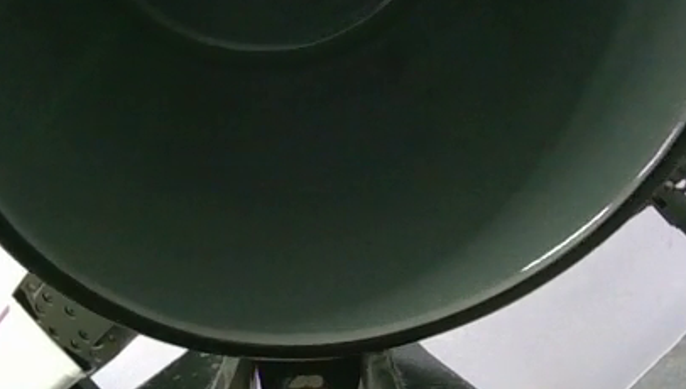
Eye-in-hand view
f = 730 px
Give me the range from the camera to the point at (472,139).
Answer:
12.3 centimetres.
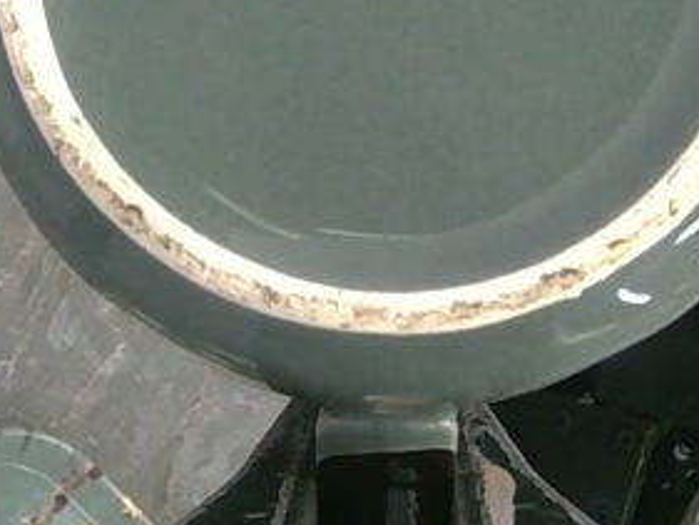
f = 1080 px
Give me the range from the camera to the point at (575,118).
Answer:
9.5 centimetres.
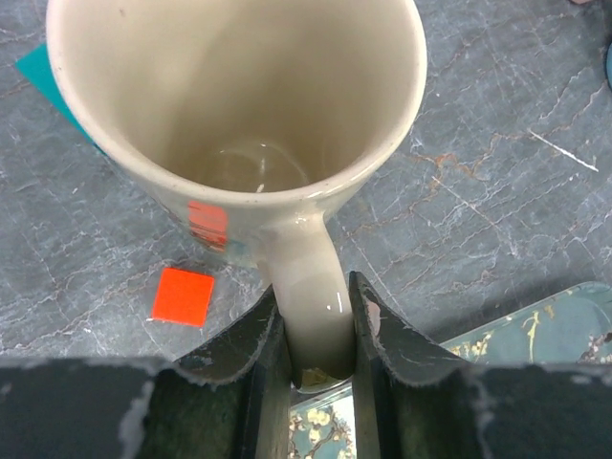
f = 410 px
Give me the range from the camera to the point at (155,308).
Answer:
20.1 centimetres.
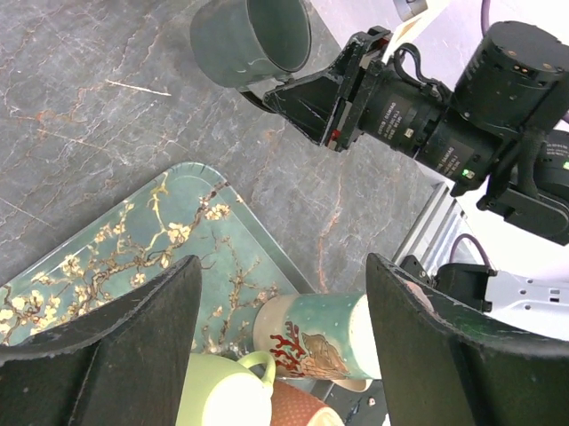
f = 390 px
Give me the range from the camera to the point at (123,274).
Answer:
35.6 centimetres.
